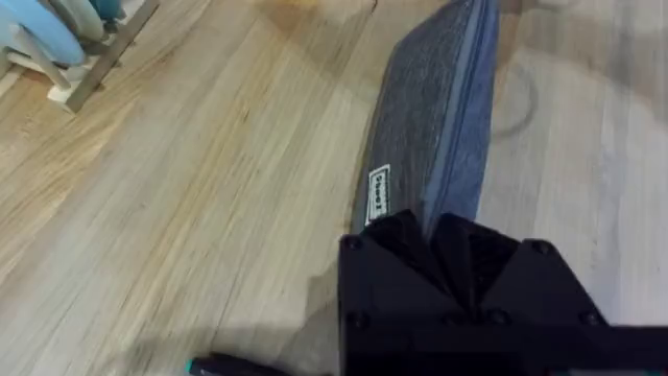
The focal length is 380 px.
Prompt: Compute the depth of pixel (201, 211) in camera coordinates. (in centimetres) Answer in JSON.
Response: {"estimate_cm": 26.6}

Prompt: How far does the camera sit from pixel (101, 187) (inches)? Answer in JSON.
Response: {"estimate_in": 10.5}

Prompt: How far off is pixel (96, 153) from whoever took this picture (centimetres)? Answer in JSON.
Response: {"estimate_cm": 27.5}

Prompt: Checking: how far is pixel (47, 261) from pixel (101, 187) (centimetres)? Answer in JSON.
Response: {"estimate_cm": 5.7}

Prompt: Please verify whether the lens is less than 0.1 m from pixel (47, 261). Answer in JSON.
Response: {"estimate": false}

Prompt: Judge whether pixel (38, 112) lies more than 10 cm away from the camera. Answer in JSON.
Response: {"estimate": true}

